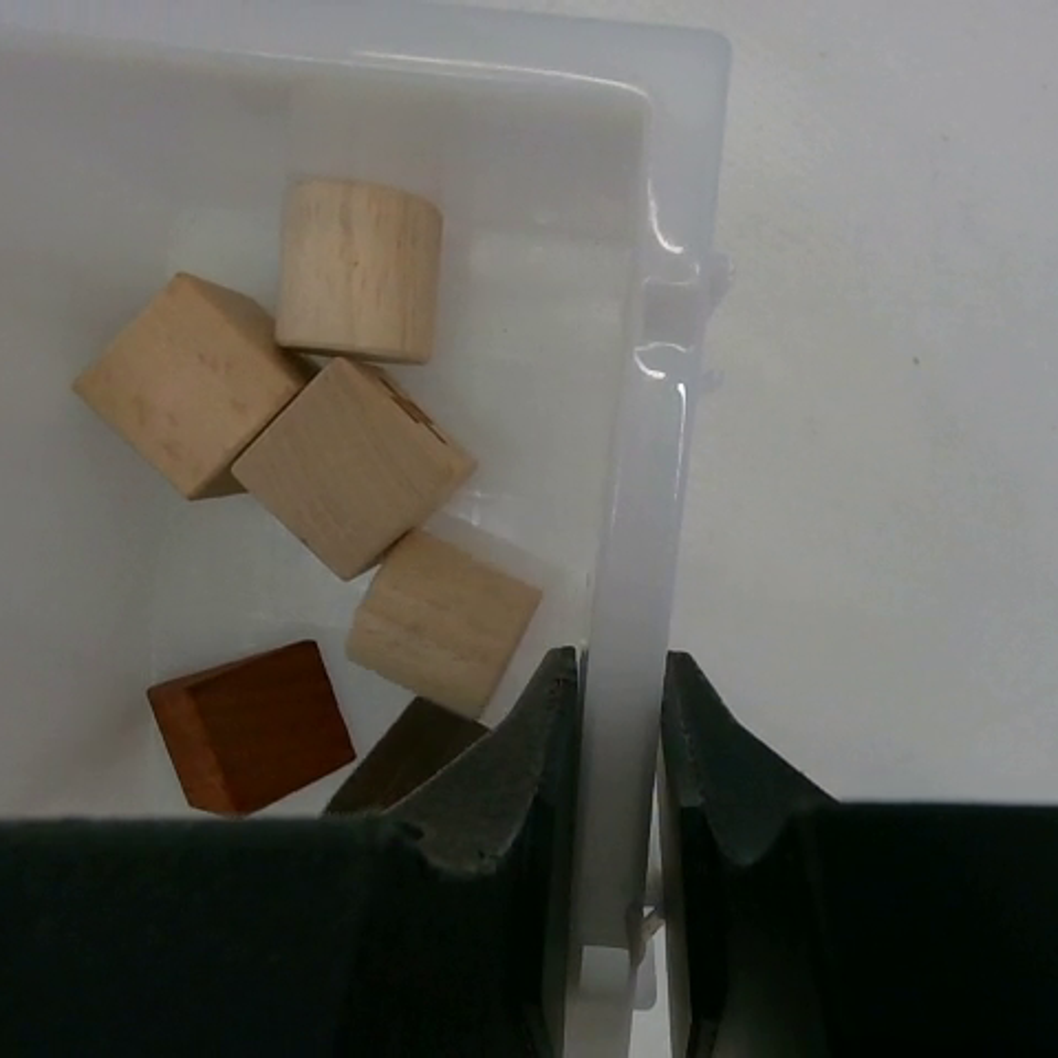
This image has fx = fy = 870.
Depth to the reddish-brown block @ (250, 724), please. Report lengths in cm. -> 18.8 centimeters
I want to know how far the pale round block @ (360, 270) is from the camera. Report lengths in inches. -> 6.8 inches
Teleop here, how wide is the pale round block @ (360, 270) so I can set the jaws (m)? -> 0.031 meters
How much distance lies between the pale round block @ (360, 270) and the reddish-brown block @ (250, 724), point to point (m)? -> 0.100 meters
